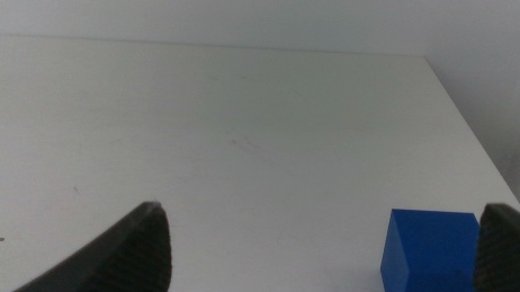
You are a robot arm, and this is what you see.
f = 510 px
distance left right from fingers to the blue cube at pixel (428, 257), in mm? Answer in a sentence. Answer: To be in line with the blue cube at pixel (428, 257), the fingertips should slide 60mm to the right.
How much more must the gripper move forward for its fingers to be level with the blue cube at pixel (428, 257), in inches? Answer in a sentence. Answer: Along the tool axis, the blue cube at pixel (428, 257) sits beyond the tool tip by 4.8in.
